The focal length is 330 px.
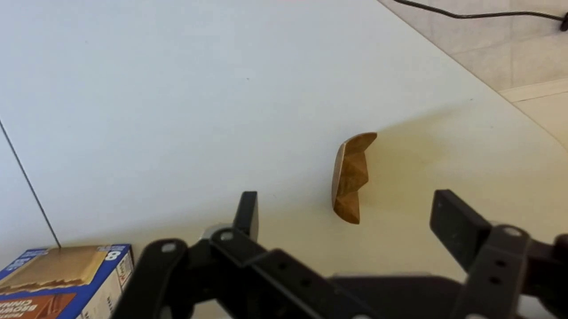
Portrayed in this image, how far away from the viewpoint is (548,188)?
0.294m

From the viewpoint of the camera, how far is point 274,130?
0.871 ft

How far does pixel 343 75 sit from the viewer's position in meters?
0.256

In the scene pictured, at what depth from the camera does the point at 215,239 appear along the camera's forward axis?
11.4cm

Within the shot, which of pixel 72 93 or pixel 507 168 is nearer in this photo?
pixel 72 93

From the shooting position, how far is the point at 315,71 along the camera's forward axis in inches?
9.97

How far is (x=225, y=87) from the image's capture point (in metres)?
0.253

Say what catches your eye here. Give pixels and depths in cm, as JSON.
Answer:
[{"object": "counter", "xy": [177, 110], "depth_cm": 25.7}]

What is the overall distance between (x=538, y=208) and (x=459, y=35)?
845 millimetres

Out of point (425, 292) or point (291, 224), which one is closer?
point (425, 292)

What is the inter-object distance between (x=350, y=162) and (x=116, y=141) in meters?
0.189

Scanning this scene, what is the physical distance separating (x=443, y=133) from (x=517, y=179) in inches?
3.34

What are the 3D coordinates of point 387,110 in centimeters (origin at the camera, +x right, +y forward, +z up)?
(8.3, 26.6, 4.1)

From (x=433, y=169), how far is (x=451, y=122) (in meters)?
0.042

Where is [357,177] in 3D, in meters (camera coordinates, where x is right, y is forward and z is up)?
(0.058, 0.263, -0.014)

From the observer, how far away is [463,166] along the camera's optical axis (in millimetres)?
284

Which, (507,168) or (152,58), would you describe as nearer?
(152,58)

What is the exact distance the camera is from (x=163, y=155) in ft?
0.876
